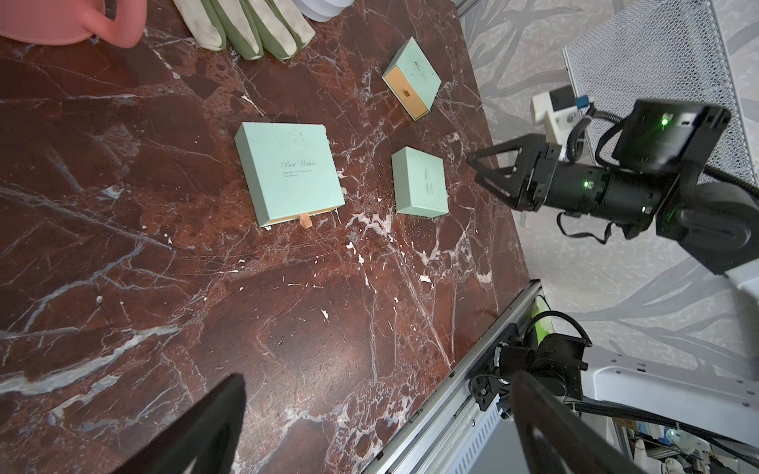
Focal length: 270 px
Prompt: Robot, how far are your fingertips from the mint jewelry box located at [417, 168] (centimeters)? Digits only.
Response: 36.3

